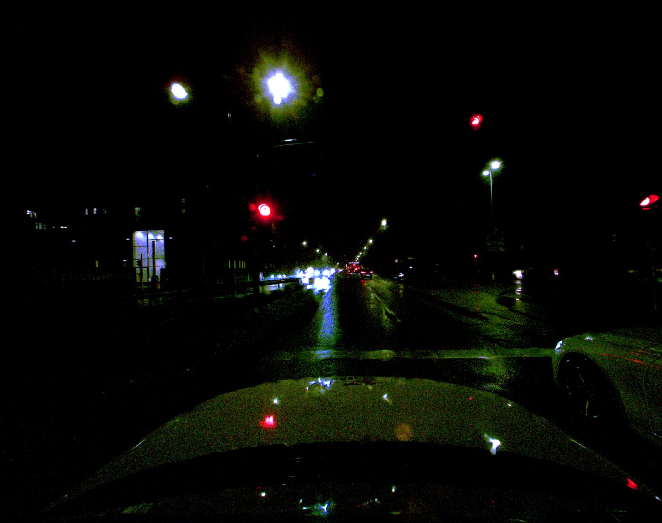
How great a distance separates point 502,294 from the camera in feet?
48.1

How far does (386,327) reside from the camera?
292 inches

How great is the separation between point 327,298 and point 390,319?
6433mm

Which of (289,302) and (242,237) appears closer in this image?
(289,302)

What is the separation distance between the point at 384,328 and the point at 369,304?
5073 mm

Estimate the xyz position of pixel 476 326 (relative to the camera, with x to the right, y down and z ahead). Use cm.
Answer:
(377, 167, 714)

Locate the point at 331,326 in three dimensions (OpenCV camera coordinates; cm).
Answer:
(1, 173, 766)

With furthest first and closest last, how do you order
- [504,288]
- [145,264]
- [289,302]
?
[145,264], [504,288], [289,302]

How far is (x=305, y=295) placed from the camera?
14.3 m

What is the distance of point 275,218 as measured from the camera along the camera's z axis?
8.93 m

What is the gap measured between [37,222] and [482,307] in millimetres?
11489

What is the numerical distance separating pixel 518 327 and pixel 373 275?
1346 inches

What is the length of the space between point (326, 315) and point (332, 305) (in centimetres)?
282

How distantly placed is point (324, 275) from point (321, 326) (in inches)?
1365

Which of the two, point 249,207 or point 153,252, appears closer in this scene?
point 249,207

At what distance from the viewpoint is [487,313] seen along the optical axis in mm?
8960

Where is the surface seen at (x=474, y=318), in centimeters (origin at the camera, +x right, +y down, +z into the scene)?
(427, 168, 818)

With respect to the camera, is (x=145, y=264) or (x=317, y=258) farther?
(x=317, y=258)

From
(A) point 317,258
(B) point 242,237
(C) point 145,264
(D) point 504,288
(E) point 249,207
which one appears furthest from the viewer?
(B) point 242,237

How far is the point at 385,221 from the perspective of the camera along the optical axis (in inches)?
2086

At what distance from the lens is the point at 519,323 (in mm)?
7194

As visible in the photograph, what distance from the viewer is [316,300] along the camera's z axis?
13.8 metres

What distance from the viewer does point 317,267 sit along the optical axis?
4238 cm
